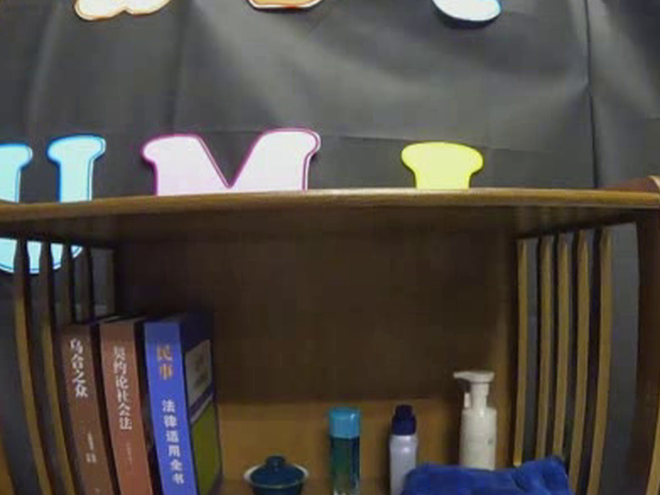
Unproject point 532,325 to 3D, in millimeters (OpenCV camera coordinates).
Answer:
(264, 113, 680)

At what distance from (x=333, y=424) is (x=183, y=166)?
65.5cm

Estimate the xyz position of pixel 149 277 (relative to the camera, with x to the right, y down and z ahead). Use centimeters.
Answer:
(-24.3, 4.3, 71.5)

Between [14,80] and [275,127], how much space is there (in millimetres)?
644

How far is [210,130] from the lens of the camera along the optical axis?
3.471 ft

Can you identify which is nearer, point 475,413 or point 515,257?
point 475,413

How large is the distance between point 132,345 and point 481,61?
97.3 centimetres

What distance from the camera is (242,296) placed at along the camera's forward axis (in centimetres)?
71.3

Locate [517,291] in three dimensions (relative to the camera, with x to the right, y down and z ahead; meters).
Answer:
(0.249, 0.064, 0.705)

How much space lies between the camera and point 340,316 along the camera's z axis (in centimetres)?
71.2

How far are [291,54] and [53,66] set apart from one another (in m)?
0.544

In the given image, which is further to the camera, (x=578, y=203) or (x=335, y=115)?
(x=335, y=115)

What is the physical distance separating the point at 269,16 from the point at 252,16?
0.037 m

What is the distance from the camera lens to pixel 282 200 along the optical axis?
0.361 m

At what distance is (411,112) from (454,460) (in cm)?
74.9

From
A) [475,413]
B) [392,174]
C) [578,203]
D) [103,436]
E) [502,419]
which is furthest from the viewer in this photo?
[392,174]

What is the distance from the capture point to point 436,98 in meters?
1.080

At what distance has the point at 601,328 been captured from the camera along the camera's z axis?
0.456 meters

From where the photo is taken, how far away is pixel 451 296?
717 millimetres

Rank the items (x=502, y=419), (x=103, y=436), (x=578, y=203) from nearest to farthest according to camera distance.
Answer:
(x=578, y=203) → (x=103, y=436) → (x=502, y=419)

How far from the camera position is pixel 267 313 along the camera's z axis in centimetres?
71.1

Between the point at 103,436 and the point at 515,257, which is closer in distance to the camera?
the point at 103,436

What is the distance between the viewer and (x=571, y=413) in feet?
1.673
